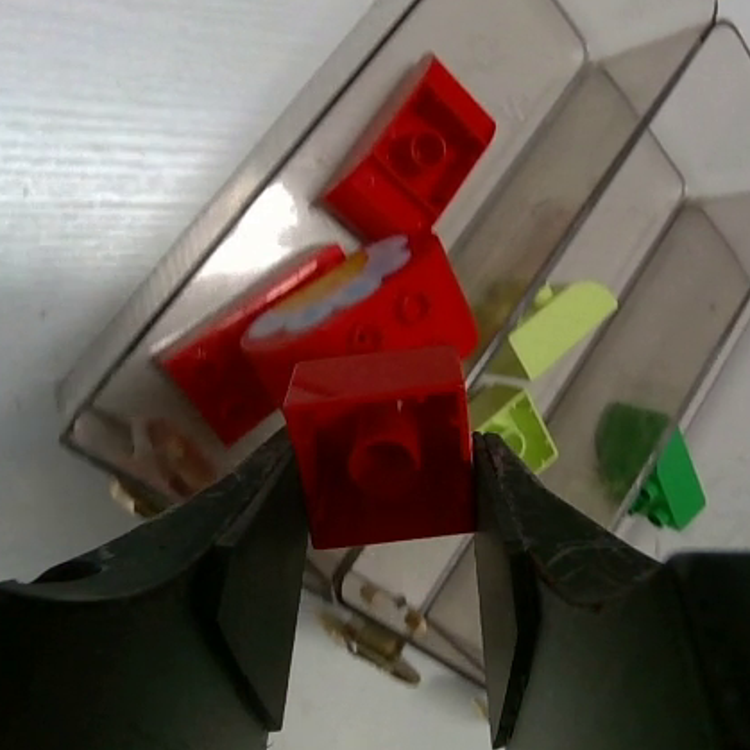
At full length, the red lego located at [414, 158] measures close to 5.9cm.
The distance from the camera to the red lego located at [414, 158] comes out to 22.1cm.
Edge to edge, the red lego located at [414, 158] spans 3.5cm.
